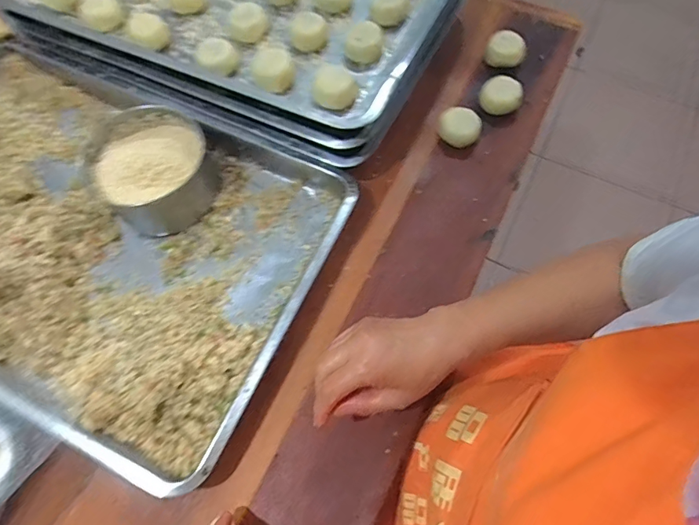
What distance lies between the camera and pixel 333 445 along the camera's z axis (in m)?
0.46

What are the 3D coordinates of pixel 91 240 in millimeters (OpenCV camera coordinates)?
(-320, -28, 544)

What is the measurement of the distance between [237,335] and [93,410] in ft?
0.51

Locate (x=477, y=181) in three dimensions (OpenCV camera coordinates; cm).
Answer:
(16.9, -10.6, 57.5)

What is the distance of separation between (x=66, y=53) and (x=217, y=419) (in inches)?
21.42

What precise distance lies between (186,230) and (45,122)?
288 mm

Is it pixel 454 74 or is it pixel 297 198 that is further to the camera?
pixel 454 74

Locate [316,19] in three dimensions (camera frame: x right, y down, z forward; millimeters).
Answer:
(-43, -316, 570)

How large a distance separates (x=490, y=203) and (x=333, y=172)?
0.20 metres

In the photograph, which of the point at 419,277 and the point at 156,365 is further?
the point at 419,277

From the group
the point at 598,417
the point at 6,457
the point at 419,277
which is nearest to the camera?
the point at 598,417

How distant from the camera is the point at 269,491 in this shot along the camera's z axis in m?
0.45

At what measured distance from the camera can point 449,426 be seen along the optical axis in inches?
17.89

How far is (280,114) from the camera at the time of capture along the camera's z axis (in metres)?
0.52

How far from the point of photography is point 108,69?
1.955 feet

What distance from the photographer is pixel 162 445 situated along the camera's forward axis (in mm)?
448

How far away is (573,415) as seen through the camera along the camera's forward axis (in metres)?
0.26

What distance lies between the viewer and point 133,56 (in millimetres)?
568

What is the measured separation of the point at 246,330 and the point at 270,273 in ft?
0.25

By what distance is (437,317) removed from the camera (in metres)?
0.40

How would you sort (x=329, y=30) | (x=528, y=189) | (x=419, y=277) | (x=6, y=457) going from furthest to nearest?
(x=528, y=189), (x=329, y=30), (x=419, y=277), (x=6, y=457)

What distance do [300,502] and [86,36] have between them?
2.086 ft

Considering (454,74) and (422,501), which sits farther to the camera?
(454,74)
